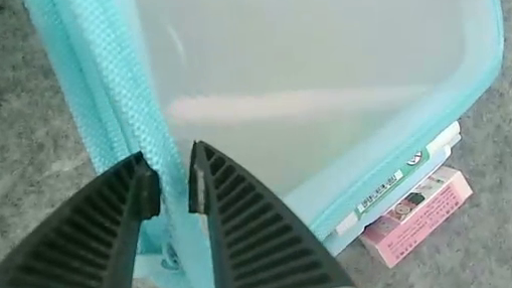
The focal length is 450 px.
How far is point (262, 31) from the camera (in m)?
0.184
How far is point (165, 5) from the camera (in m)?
0.156
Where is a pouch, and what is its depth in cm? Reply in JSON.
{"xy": [302, 37], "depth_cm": 19.6}
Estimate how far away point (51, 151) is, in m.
0.193
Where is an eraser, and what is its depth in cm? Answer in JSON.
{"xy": [417, 219], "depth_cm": 22.6}
